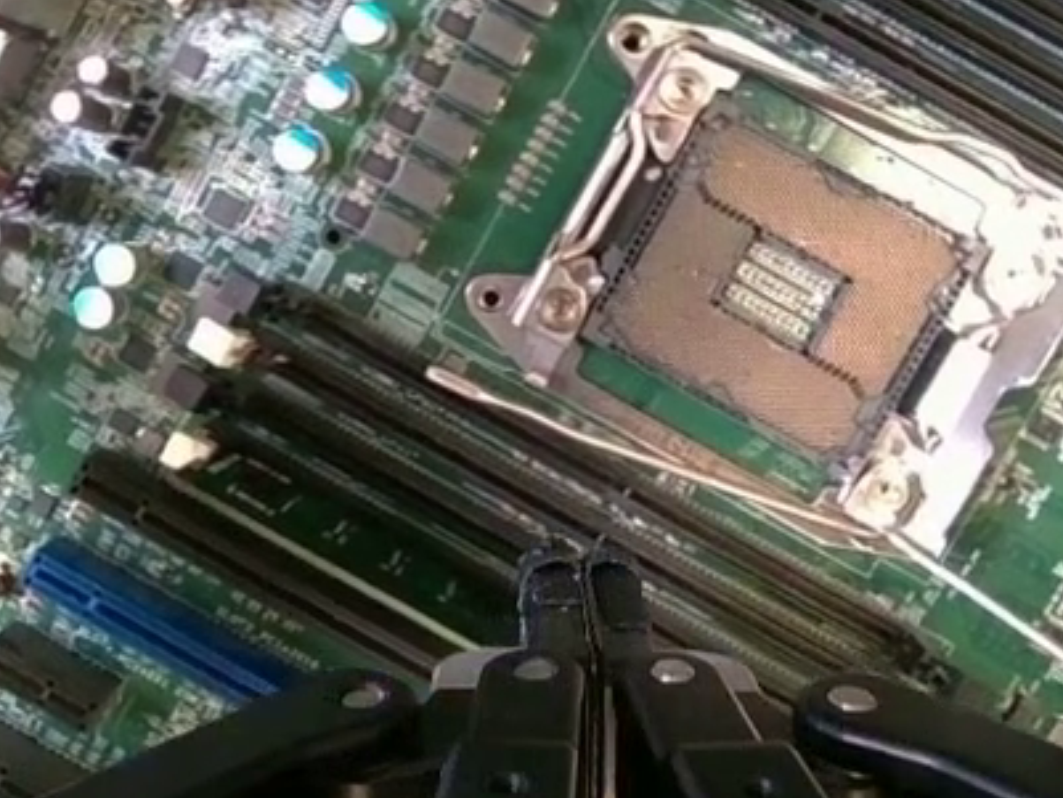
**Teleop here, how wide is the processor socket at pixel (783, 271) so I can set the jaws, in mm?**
I'd put it at 58 mm.

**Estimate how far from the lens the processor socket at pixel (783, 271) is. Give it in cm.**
The depth is 19.7 cm.

